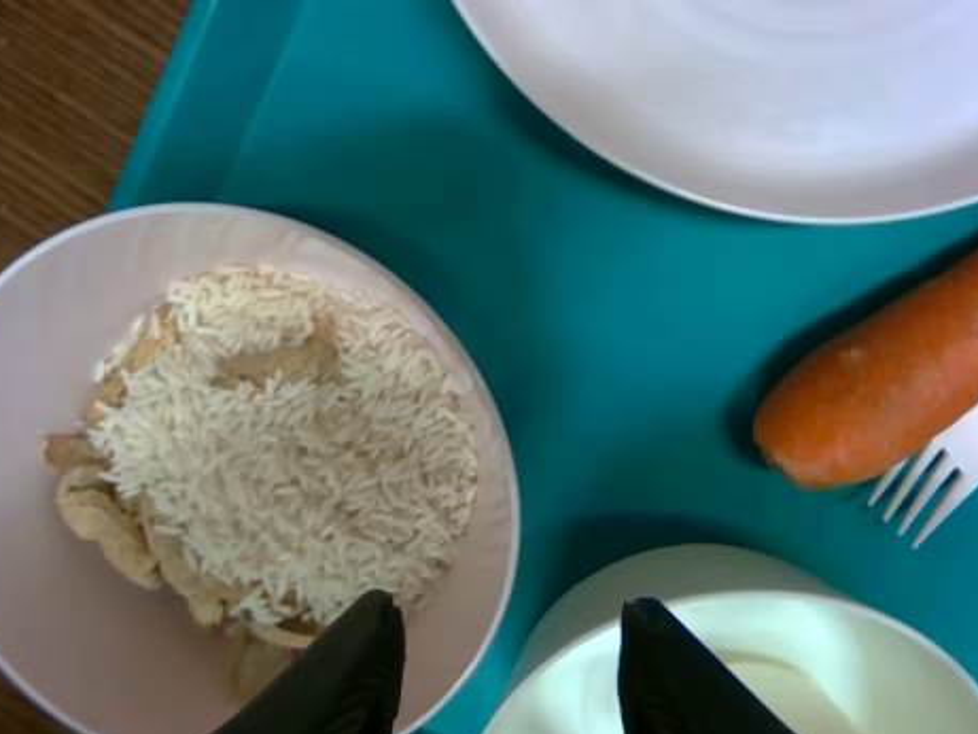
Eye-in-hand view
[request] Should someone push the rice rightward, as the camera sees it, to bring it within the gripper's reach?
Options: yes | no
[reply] yes
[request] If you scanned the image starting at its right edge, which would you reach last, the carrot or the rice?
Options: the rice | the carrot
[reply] the rice
